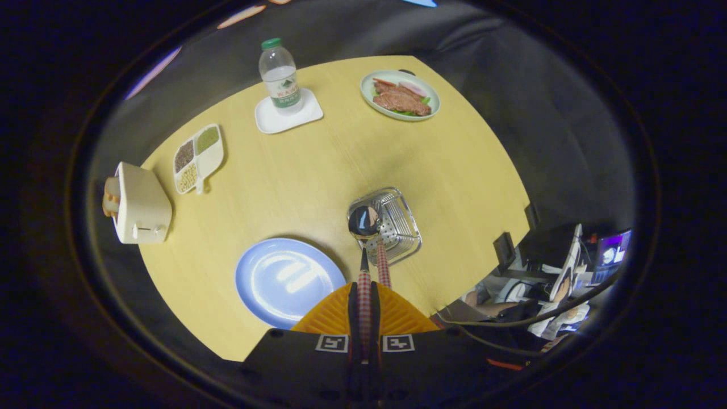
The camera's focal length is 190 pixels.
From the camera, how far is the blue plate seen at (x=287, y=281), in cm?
28.9 cm
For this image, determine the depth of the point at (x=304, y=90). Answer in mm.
331 mm
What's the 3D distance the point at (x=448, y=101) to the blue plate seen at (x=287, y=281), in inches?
25.5 in
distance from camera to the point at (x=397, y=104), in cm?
34.7 cm
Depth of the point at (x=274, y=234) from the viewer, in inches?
11.8 in
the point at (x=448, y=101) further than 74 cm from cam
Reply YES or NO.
NO
